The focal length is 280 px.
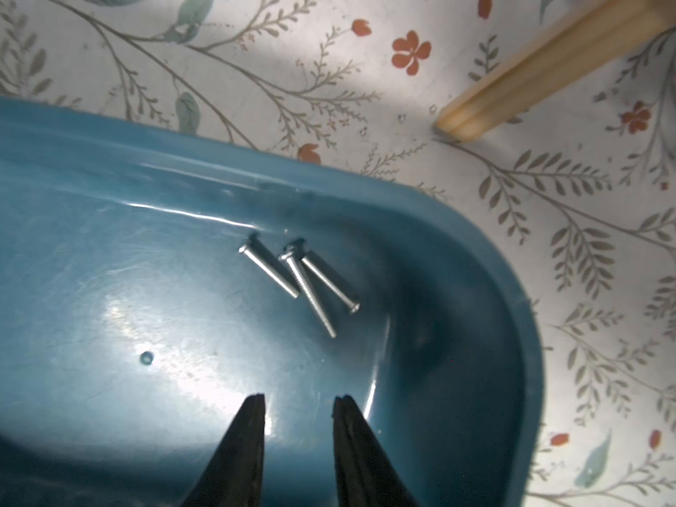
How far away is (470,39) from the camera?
5.14 inches

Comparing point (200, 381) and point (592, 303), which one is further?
point (592, 303)

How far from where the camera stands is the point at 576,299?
0.153 meters

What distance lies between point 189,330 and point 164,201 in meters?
0.055

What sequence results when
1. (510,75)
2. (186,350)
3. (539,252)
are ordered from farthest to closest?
(539,252) → (186,350) → (510,75)

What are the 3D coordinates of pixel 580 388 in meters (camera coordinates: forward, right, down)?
(0.159, 0.120, 0.063)

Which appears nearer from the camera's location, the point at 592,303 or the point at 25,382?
the point at 25,382

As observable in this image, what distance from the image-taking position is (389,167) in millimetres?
132

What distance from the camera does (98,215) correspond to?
0.112 meters

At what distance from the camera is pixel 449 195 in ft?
0.450

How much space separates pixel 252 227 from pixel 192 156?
6.8cm

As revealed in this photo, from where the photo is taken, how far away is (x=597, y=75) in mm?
141

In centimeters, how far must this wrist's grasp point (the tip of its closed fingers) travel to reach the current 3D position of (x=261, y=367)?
4.5

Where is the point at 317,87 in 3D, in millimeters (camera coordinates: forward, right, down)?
(123, -9, -67)

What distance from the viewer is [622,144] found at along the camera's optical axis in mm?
147

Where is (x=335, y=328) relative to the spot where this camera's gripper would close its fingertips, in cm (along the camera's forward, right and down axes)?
(4.1, 0.9, -1.6)

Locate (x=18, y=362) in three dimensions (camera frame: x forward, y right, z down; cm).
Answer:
(11.2, -14.4, 4.6)

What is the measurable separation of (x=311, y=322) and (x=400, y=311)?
0.135ft

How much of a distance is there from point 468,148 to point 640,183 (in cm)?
8.4

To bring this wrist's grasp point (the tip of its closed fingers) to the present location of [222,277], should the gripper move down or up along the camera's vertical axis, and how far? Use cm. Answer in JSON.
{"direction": "up", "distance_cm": 3.9}

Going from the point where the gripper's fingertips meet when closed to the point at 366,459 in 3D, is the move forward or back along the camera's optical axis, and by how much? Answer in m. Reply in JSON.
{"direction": "back", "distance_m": 0.028}

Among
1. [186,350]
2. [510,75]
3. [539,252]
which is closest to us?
[510,75]

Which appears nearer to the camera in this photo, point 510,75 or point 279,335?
point 510,75

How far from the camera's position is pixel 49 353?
0.375ft

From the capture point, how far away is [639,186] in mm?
150

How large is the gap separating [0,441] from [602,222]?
298 millimetres

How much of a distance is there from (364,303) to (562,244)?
0.319 ft
